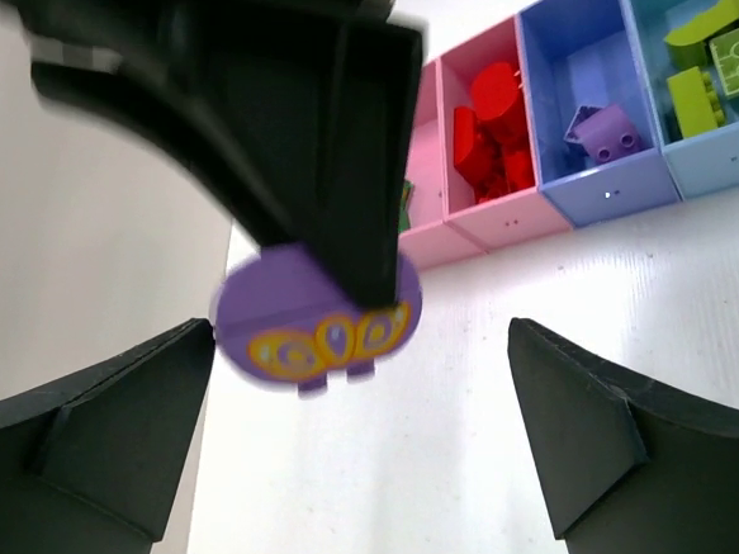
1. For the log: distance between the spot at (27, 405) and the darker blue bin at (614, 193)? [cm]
34.4 centimeters
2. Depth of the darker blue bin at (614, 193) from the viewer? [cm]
33.3 centimeters
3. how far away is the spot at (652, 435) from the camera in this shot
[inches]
2.7 inches
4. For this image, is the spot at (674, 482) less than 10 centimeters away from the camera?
yes
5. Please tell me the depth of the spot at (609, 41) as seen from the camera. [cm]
40.6 centimeters
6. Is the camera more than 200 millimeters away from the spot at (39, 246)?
yes
